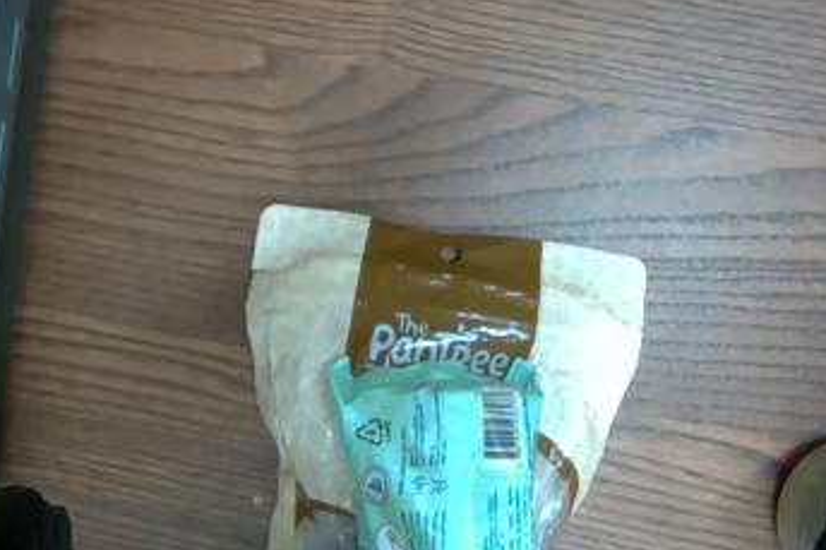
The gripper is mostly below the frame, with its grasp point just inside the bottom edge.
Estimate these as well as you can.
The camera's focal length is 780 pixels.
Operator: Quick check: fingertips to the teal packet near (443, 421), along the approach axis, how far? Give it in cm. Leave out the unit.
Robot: 14.4
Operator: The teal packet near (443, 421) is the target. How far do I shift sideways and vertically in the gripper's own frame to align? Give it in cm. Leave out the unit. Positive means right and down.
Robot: +0.4, +9.5
